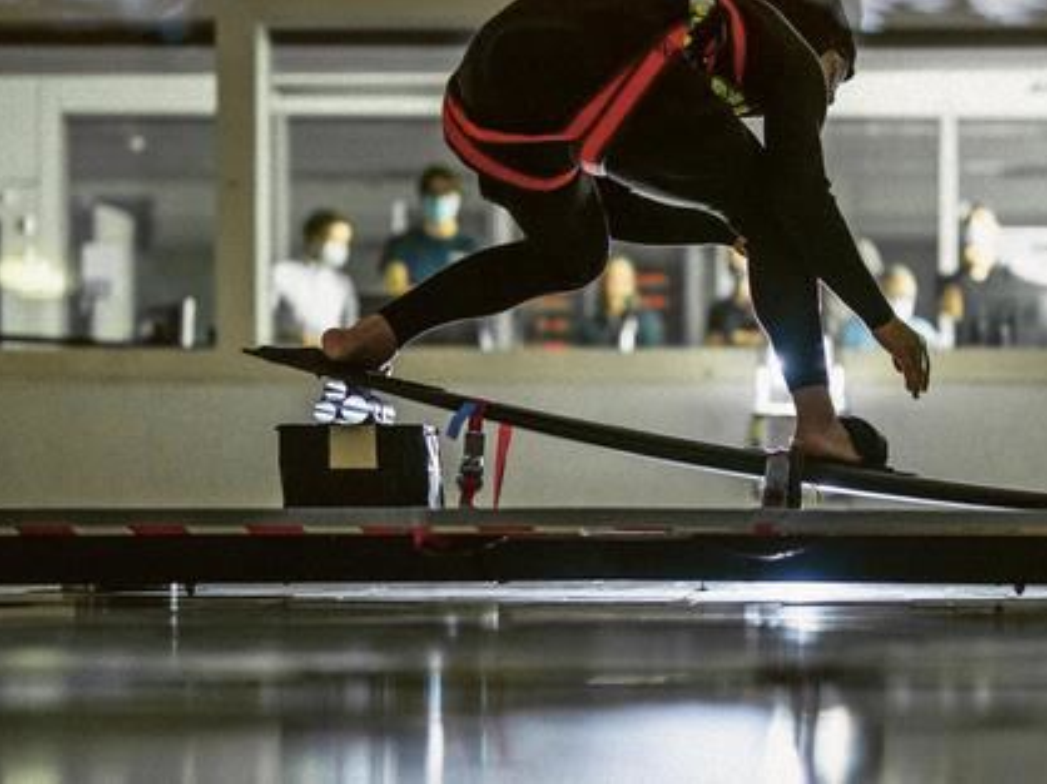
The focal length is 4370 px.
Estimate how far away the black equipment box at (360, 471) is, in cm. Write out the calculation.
Endpoints: (277, 466), (442, 466)
Actual span ≈ 31.7 cm
Span in pixels = 442 - 277 = 165 px
Distance = focal length · actual span / span in pixels = 4370 · 31.7 / 165 = 839.6 cm
